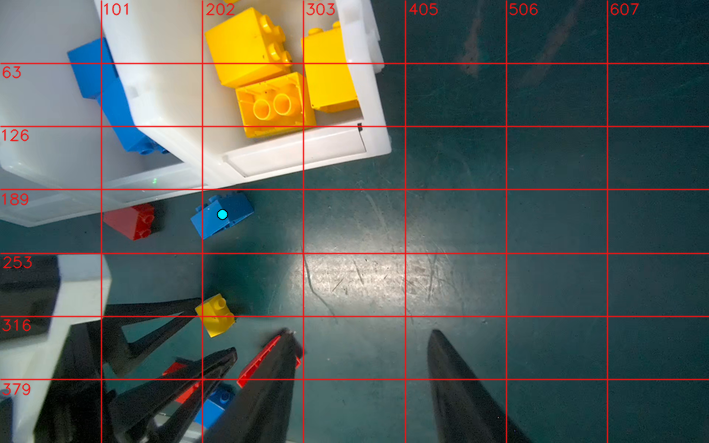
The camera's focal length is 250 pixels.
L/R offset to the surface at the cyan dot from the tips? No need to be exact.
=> Left: 10cm.
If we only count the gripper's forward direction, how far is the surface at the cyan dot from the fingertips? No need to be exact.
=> 11cm.
